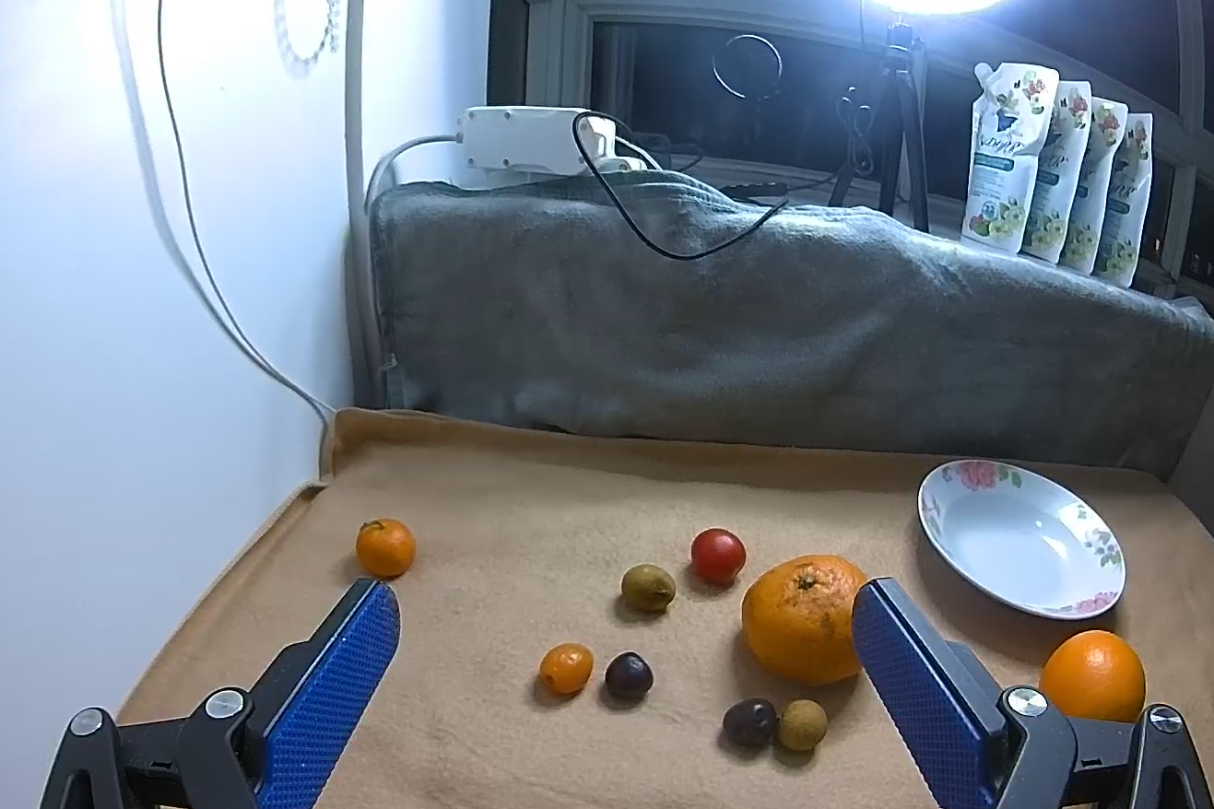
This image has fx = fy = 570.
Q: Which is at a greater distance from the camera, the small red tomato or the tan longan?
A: the small red tomato
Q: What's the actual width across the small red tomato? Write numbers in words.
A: three centimetres
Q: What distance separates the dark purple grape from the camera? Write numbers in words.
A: twenty-five centimetres
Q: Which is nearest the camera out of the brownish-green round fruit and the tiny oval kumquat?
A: the tiny oval kumquat
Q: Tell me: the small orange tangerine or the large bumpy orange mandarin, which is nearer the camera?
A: the large bumpy orange mandarin
